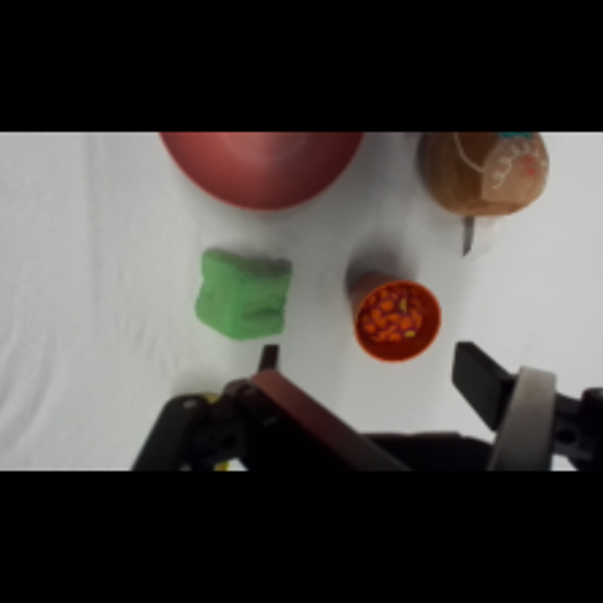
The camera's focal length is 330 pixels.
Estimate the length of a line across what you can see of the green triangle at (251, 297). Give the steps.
Physical size: about 9.0 cm
Edge pixels: (200, 290), (282, 302)
Size in pixels = sqrt((282 - 200)^2 + (302 - 290)^2) = 83 px
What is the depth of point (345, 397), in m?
0.418
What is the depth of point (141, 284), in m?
0.358
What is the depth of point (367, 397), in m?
0.420
